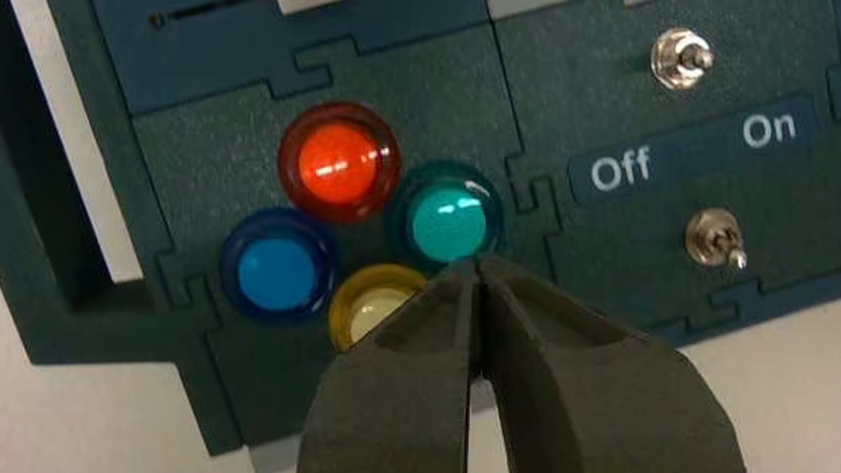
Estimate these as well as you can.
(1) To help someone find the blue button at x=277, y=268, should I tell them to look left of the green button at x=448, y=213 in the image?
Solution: Yes.
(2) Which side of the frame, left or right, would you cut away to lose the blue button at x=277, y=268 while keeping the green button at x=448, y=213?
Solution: Left.
